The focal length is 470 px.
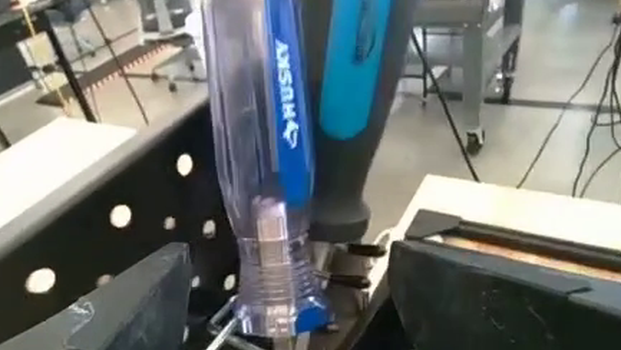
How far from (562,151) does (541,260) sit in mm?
1927

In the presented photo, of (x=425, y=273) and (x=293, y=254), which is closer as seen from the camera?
(x=425, y=273)

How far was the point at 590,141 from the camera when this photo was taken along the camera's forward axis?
232.4 cm

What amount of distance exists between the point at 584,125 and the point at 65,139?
93.00 inches

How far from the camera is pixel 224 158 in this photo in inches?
4.89

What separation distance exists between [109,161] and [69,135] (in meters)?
1.322

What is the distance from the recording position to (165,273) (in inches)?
3.22

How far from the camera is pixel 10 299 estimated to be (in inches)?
3.82

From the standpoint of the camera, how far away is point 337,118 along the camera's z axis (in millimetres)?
139

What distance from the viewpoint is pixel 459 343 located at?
0.085 metres

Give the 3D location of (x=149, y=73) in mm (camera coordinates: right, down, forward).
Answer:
(-1373, -862, 3838)

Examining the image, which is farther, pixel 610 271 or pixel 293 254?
pixel 610 271

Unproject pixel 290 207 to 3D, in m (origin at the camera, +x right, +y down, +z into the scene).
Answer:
(-0.006, 0.009, 0.129)

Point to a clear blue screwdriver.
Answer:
(267,165)

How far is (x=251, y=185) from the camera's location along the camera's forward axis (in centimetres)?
12.4

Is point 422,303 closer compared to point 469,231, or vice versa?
point 422,303

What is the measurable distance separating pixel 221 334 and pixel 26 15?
7.899 ft

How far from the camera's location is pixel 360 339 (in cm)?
23.7
